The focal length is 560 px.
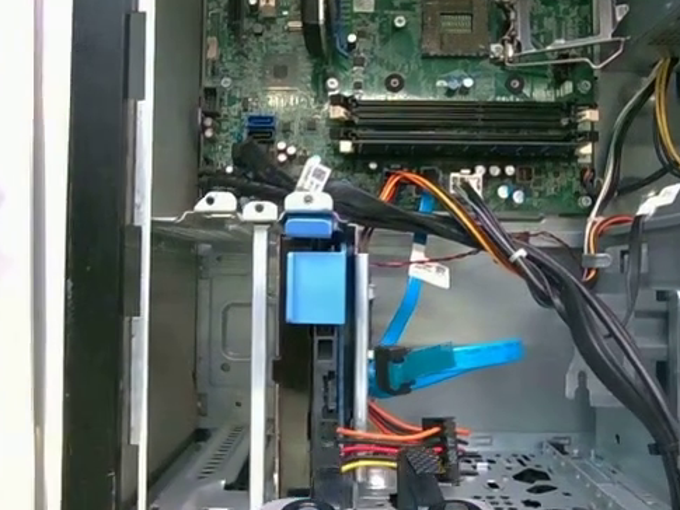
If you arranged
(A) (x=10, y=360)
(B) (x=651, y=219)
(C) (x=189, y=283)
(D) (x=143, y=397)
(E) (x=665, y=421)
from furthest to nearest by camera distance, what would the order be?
(A) (x=10, y=360)
(C) (x=189, y=283)
(B) (x=651, y=219)
(E) (x=665, y=421)
(D) (x=143, y=397)

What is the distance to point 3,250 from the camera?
366 millimetres

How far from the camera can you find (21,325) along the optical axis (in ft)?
1.194

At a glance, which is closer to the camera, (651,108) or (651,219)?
(651,219)

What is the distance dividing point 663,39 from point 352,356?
0.256 m

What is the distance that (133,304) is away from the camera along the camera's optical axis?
0.192 meters

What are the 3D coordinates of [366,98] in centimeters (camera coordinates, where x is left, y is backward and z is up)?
(-1.6, -34.5, 9.7)

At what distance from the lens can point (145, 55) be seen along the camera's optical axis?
0.196m

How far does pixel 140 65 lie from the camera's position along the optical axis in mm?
195

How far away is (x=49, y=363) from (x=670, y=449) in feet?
1.161

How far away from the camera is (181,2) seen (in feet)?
1.010

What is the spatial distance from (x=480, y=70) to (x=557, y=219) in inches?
4.14

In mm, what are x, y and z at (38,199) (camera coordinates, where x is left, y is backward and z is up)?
(201, -367, 37)

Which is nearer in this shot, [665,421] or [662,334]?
[665,421]

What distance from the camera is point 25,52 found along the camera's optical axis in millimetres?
371

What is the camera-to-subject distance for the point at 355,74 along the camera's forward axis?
0.348 m

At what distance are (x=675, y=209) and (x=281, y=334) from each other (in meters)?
0.194

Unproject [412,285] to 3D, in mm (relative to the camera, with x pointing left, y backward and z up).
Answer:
(-38, -292, -16)

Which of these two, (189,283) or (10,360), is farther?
(10,360)

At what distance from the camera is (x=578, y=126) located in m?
0.338

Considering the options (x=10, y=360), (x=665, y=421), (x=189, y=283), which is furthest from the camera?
(x=10, y=360)

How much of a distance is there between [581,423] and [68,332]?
12.19 inches

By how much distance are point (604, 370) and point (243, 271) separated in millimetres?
217
